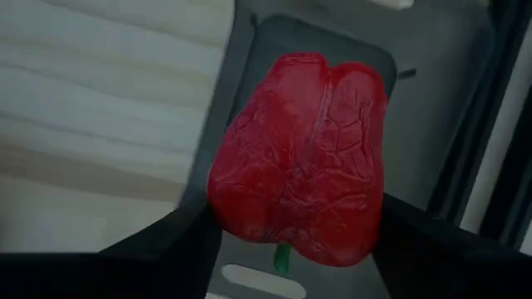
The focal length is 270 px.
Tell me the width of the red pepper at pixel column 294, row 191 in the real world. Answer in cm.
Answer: 5.1
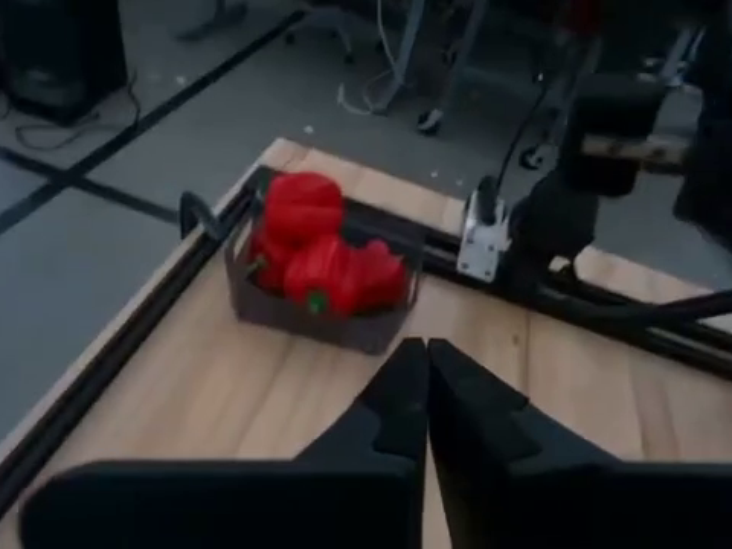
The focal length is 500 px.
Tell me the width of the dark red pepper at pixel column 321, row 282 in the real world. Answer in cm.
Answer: 6.6
